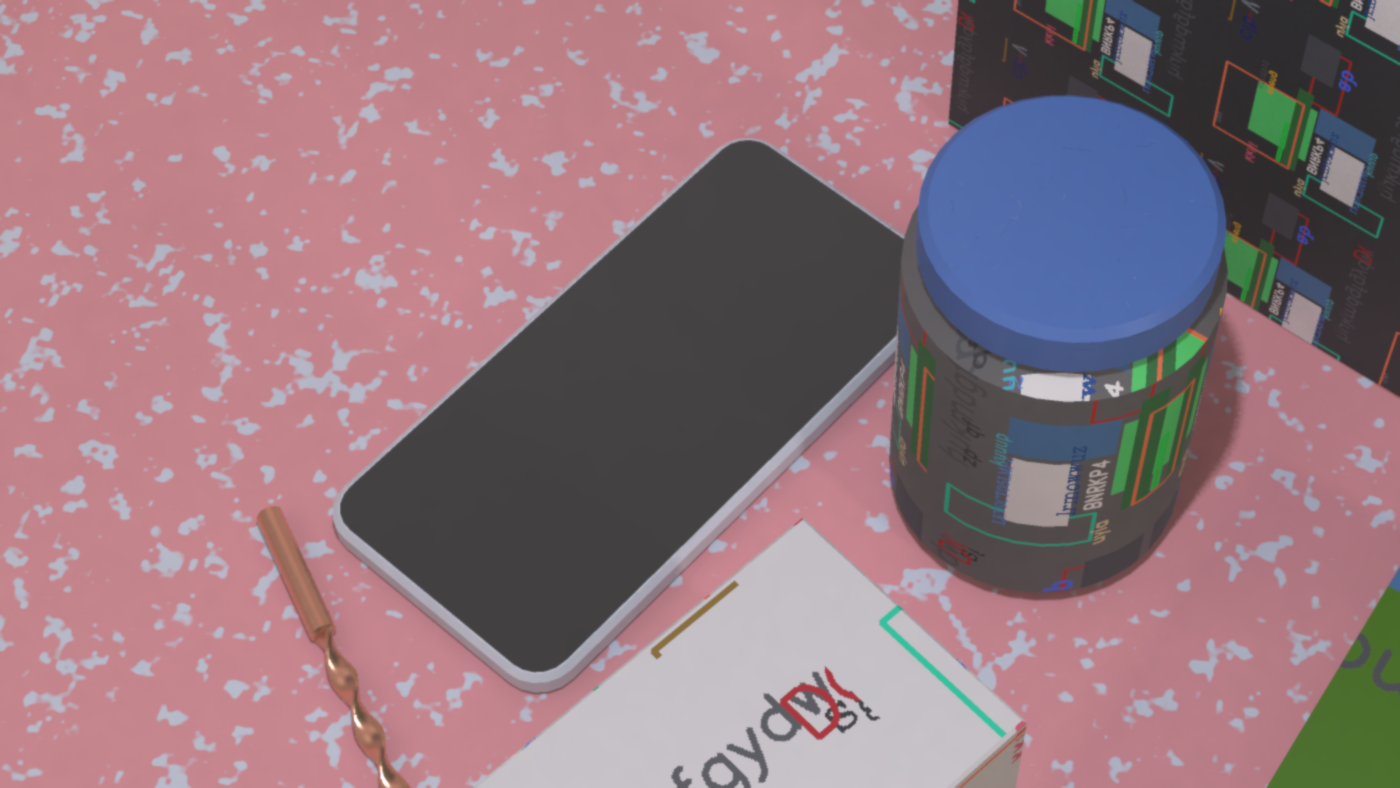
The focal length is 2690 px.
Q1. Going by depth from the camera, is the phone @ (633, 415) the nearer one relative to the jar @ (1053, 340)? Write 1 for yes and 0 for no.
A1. 0

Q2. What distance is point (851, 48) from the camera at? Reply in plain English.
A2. The camera sees point (851, 48) at a depth of 28.9 inches.

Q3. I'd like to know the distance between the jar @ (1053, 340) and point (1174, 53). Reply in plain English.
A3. The direct distance between the jar @ (1053, 340) and point (1174, 53) works out to 4.5 inches.

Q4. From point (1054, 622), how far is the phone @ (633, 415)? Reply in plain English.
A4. In the real scene, point (1054, 622) and the phone @ (633, 415) are separated by 4.5 inches, point to point.

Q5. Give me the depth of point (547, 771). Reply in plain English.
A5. From where the picture was taken, point (547, 771) is about 21.2 inches away.

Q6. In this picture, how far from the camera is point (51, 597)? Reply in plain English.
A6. The image puts point (51, 597) at a depth of 25.5 inches.

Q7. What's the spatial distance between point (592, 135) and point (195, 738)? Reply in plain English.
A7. The straight-line distance between point (592, 135) and point (195, 738) is 7.8 inches.

